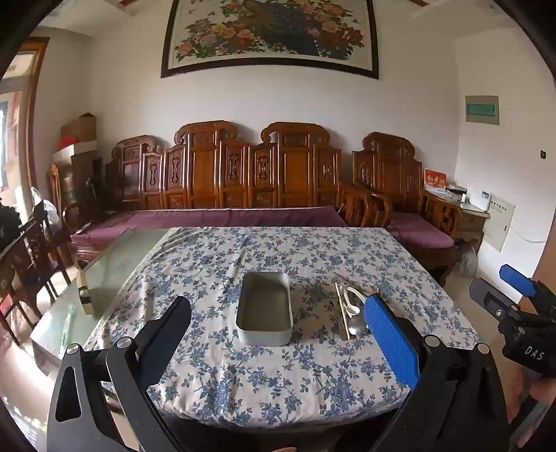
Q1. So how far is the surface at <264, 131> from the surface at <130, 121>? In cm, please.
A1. Around 124.5cm.

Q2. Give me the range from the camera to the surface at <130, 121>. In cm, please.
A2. Somewhere near 135.9cm.

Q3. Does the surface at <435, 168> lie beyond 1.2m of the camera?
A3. Yes.

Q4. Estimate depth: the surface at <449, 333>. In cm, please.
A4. 39.5cm.

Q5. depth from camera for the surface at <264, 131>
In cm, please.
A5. 146.0cm, roughly.

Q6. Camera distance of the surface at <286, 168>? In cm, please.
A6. Somewhere near 153.3cm.

